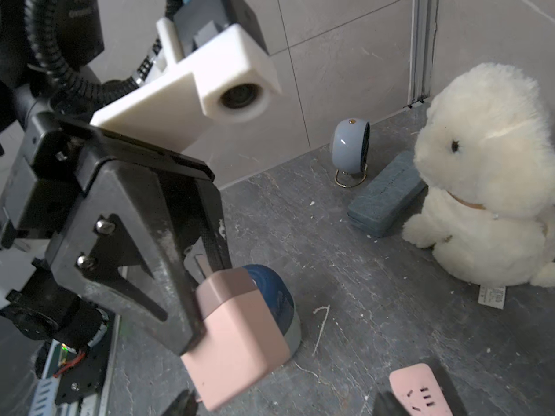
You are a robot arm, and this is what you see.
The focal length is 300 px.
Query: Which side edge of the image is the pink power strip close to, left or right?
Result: Right.
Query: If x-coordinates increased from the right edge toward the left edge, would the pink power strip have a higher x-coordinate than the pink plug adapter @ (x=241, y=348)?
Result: No.
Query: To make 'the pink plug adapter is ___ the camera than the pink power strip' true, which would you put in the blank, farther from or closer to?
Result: Closer to.
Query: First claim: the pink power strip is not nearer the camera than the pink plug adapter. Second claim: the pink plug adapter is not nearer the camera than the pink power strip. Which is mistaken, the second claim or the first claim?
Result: The second claim.
